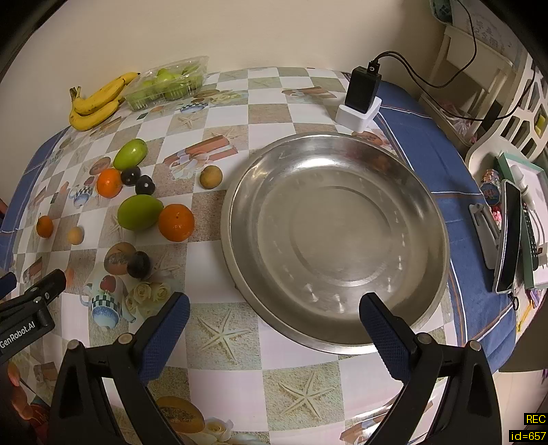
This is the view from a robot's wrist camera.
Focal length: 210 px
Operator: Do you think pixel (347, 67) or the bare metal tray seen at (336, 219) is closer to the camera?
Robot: The bare metal tray seen at (336, 219).
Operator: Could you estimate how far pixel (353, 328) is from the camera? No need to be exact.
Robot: 0.16 meters.
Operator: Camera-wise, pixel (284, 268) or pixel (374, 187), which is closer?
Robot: Pixel (284, 268).
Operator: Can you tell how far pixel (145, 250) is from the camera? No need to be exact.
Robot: 0.19 meters.
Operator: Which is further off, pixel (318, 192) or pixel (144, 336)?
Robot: Pixel (318, 192).
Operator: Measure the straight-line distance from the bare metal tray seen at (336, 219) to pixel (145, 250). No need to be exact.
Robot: 0.21 meters.
